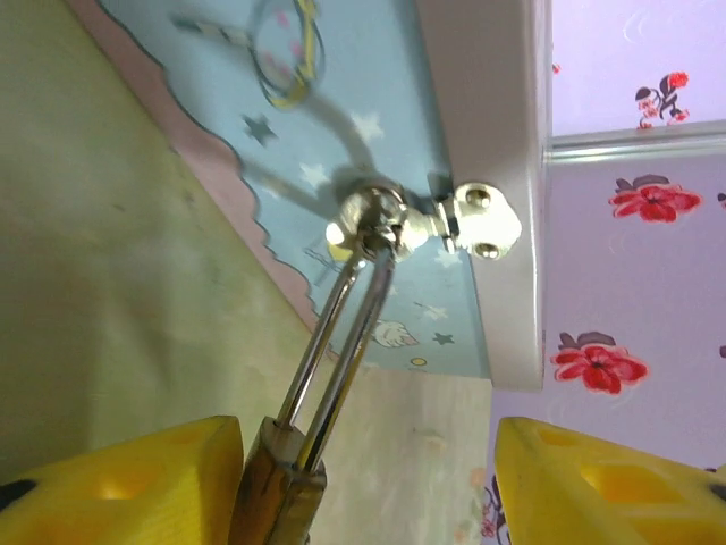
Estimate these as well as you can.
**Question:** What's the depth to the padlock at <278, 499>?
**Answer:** Looks like 78 mm.

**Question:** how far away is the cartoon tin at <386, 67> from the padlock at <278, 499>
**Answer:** Looks like 74 mm.

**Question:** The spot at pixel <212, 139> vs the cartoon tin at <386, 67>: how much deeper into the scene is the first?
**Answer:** 23 mm more distance.

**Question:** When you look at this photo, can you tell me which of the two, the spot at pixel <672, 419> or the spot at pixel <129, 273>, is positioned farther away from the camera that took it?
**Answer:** The spot at pixel <672, 419> is further away.

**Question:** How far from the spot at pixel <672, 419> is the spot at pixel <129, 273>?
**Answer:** Just about 682 mm.

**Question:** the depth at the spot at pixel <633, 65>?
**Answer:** I'd estimate 610 mm.

